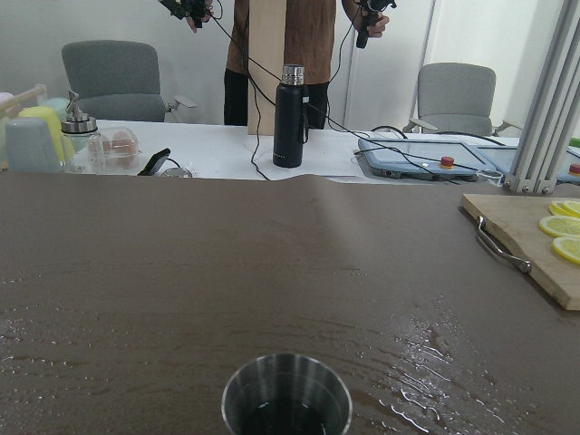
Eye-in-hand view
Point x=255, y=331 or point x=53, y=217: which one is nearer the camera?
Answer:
point x=255, y=331
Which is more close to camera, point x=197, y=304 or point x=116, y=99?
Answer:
point x=197, y=304
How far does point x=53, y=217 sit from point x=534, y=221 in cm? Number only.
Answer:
59.3
